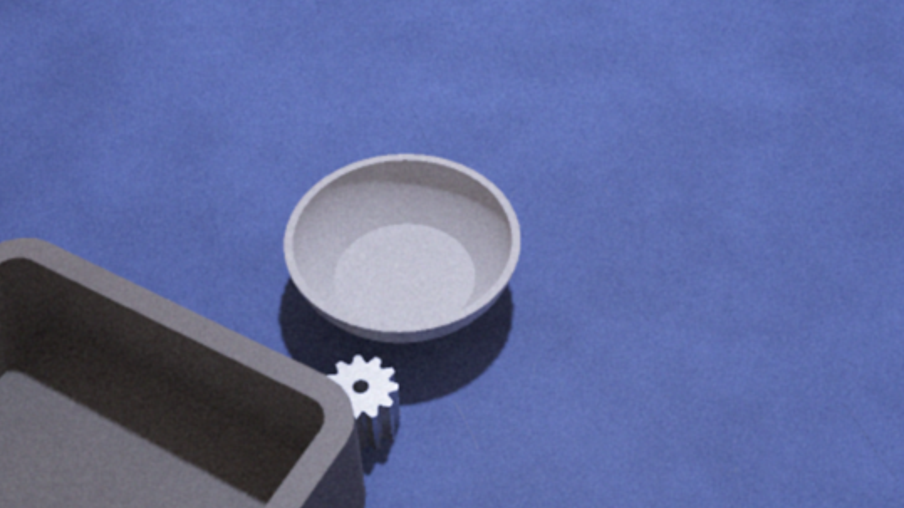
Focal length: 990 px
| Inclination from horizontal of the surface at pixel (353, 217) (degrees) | 51 deg |
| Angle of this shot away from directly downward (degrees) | 41 deg |
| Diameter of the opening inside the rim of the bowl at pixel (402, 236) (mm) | 79 mm |
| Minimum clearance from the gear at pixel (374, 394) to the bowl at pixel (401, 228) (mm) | 8 mm |
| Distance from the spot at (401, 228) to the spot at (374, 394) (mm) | 89 mm |
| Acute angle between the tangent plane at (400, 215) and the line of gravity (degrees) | 45 deg |
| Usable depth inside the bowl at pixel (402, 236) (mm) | 23 mm |
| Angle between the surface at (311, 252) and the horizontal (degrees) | 58 deg |
